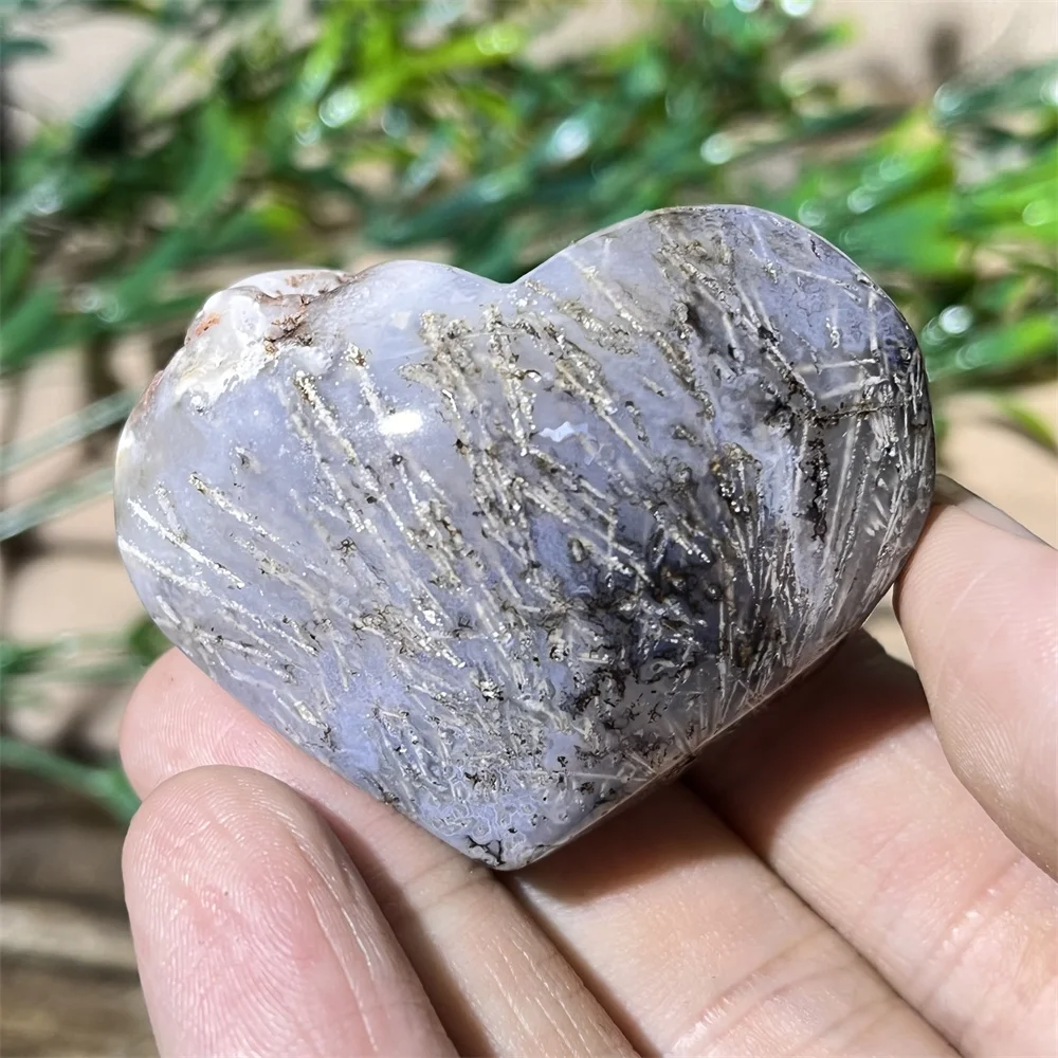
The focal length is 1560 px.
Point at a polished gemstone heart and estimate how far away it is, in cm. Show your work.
Pixel: (529, 511)
Edge pixels: (142, 587), (929, 422)
Size in pixels = sqrt((929 - 142)^2 + (587 - 422)^2) = 804 px
True size ≈ 5.8 cm
Distance from the camera = focal length * true size / size in pixels = 1560 * 5.8 / 804 = 11.3 cm
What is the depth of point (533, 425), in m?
0.109
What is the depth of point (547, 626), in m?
0.111
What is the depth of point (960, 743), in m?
0.115
